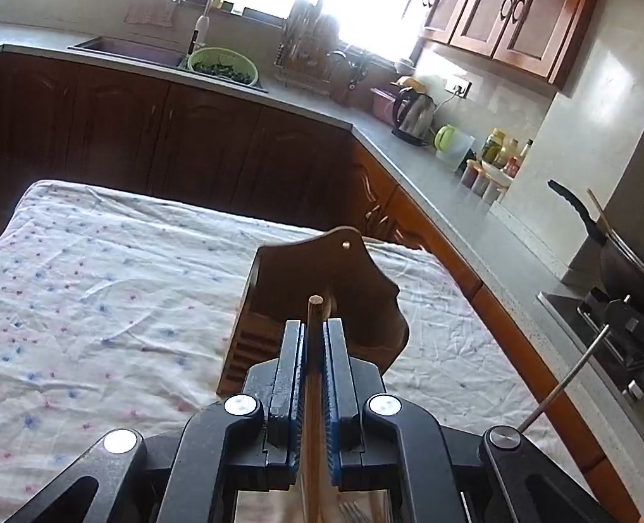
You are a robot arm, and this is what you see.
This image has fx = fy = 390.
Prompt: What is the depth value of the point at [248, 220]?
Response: Its depth is about 65.1 centimetres.

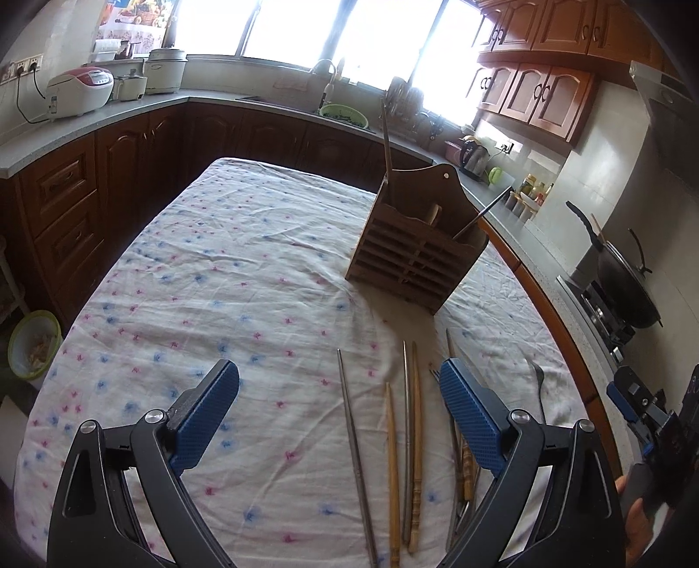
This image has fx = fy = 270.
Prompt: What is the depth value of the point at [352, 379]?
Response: Its depth is about 24.9 centimetres.

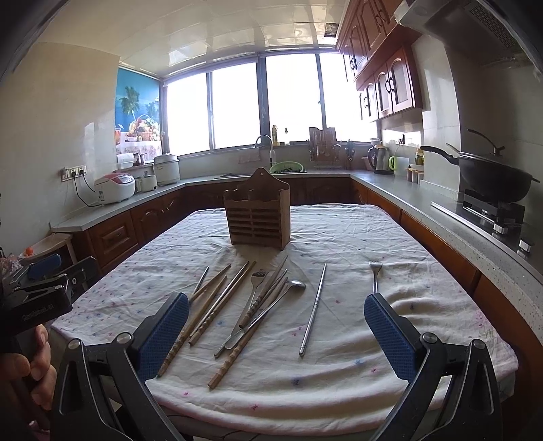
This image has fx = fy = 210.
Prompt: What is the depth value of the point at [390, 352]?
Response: Its depth is about 7.1 centimetres.

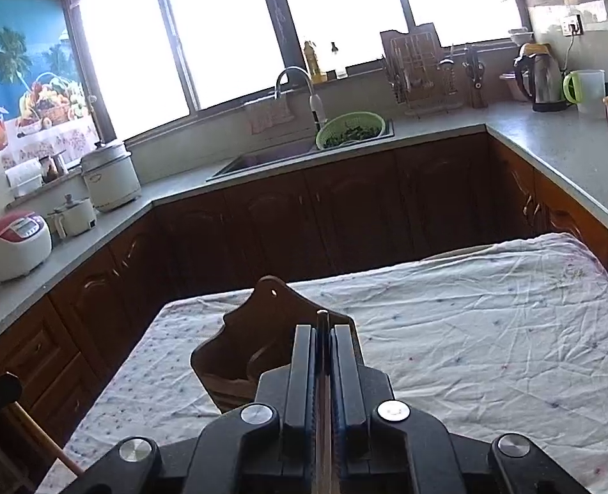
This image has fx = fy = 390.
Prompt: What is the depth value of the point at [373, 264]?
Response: Its depth is about 160.7 centimetres.

